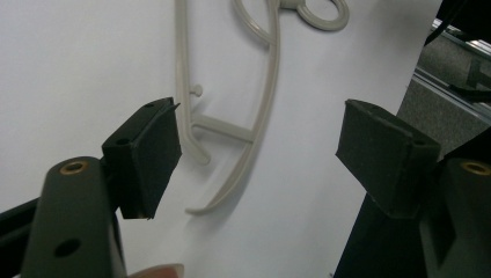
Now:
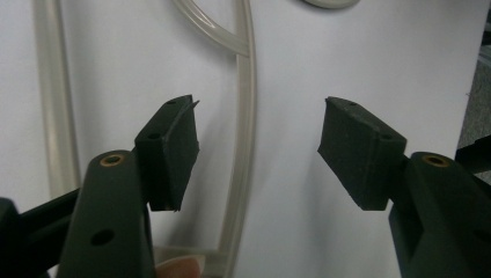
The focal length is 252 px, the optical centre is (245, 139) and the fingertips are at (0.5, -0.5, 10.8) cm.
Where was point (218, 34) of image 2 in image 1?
[260, 32]
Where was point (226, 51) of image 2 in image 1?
[263, 43]
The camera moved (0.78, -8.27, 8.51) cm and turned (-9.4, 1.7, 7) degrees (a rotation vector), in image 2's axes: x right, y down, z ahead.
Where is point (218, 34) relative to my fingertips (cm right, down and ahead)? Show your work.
Match in image 1: (260, 32)
Lens distortion: small
With the camera's turn undone = (260, 32) rotated by (9.4, -1.7, -7) degrees = (237, -21)
Disparity in y = -21 − 34 = -55 px
Pixels from centre = -21 − 139 = -160 px
Depth = (focal length × move down − pixels from centre × move ahead) / disparity = (252 × (-8.27) − (-160) × 8.51) / (-55) = (-2084.04 − (-1361.6)) / (-55) = -722.44 / (-55) = 13.1 cm
Right of the camera = (x − centre x) × depth / focal length = (218 − 245) × 13.1 / 252 = -1.4 cm
Down from the camera = (y − centre y) × depth / focal length = (34 − 139) × 13.1 / 252 = -5.5 cm
Offset = (right, down, depth) − fingertips = (-1.4, -5.5, 13.1) − (0.5, -0.5, 10.8) = (-1.9, -5.0, 2.3) cm
Between the fingers? no
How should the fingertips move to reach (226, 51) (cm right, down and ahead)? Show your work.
Match in image 1: (263, 43)
Lens distortion: small
With the camera's turn undone = (263, 43) rotated by (9.4, -1.7, -7) degrees = (241, -9)
Disparity in y = -9 − 51 = -60 px
Pixels from centre = -9 − 139 = -148 px
Depth = (focal length × move down − pixels from centre × move ahead) / disparity = (252 × (-8.27) − (-148) × 8.51) / (-60) = (-2084.04 − (-1259.48)) / (-60) = -824.56 / (-60) = 13.7 cm
Right of the camera = (x − centre x) × depth / focal length = (226 − 245) × 13.7 / 252 = -1.0 cm
Down from the camera = (y − centre y) × depth / focal length = (51 − 139) × 13.7 / 252 = -4.8 cm
Offset = (right, down, depth) − fingertips = (-1.0, -4.8, 13.7) − (0.5, -0.5, 10.8) = (-1.5, -4.3, 2.9) cm
Between the fingers? no
